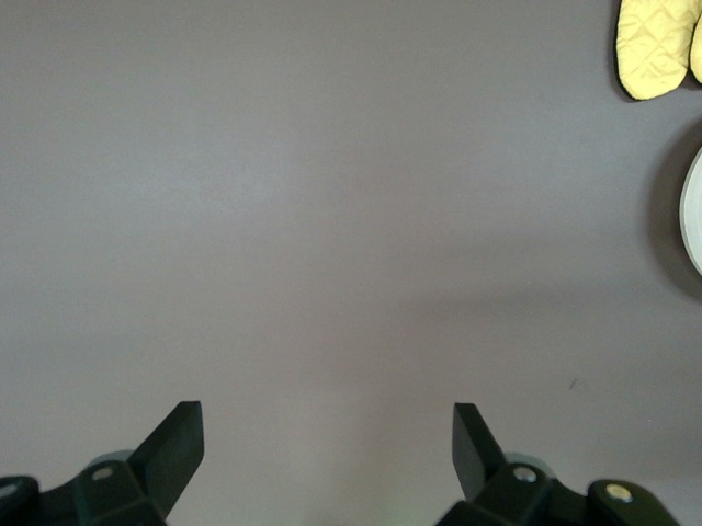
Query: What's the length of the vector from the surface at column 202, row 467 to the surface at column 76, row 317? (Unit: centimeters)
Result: 30.2 cm.
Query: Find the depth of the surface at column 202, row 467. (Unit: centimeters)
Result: 67.0 cm.
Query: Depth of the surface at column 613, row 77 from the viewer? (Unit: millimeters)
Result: 588 mm.
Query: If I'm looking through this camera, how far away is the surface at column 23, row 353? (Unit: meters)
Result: 0.640 m.
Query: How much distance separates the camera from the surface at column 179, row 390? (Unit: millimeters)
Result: 651 mm.
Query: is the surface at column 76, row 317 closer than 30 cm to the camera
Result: No.
